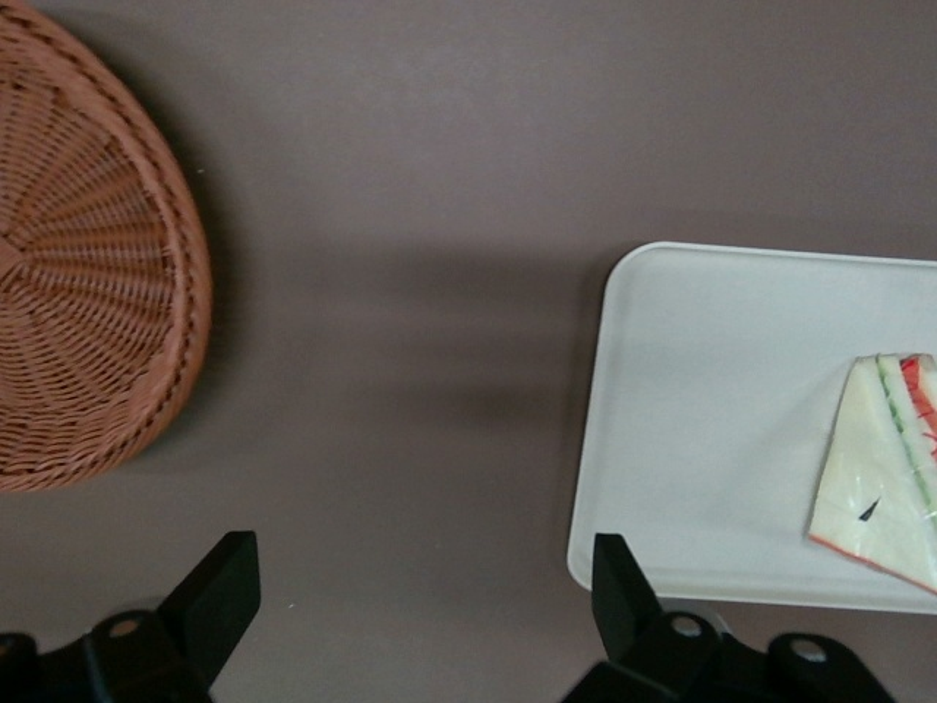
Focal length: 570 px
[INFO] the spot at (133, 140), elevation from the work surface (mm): 55
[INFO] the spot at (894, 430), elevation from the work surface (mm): 16
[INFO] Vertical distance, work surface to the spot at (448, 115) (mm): 0
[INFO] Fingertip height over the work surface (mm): 226
